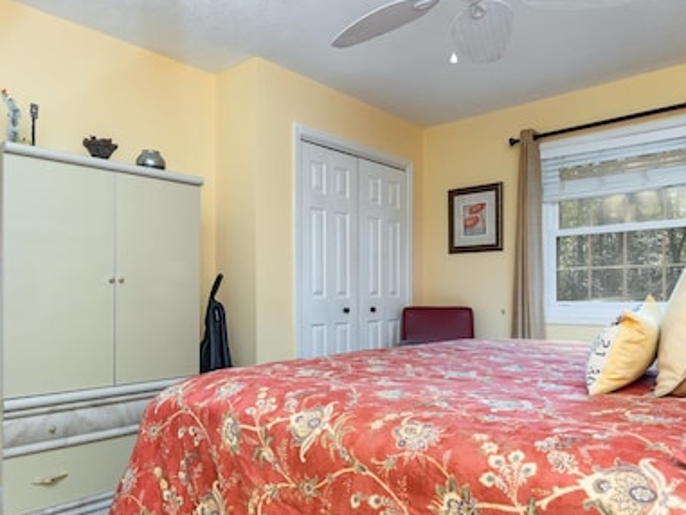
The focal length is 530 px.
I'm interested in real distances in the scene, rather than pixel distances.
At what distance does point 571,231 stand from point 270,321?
7.72 ft

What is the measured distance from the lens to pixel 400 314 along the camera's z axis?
4.49 m

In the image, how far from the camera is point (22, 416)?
90.2 inches

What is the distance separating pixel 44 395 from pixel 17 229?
2.46 feet

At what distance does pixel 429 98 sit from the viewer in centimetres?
416

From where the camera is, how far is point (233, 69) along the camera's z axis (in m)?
3.60

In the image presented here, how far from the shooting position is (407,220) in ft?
15.2

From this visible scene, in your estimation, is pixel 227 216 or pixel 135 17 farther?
pixel 227 216

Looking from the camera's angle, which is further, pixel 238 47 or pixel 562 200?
pixel 562 200

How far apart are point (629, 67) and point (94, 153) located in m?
3.35

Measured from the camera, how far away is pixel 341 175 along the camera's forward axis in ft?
13.2

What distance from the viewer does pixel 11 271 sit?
91.7 inches

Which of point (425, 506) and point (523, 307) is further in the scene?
point (523, 307)

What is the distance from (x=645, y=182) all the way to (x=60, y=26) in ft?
12.2

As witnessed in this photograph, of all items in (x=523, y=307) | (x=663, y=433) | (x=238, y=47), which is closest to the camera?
(x=663, y=433)

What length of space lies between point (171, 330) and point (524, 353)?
6.02ft

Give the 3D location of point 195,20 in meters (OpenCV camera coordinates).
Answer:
(-0.80, -1.28, 3.02)

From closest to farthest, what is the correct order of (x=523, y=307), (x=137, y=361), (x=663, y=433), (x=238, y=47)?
(x=663, y=433), (x=137, y=361), (x=238, y=47), (x=523, y=307)

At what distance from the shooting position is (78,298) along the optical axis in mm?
2539

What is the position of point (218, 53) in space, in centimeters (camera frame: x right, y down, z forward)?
(-77, -125, 340)

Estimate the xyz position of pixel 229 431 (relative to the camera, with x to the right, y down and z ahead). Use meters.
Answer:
(-0.27, 0.42, 1.26)

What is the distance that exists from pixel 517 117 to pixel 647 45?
1.09 metres

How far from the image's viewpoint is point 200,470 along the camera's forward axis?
1.33m
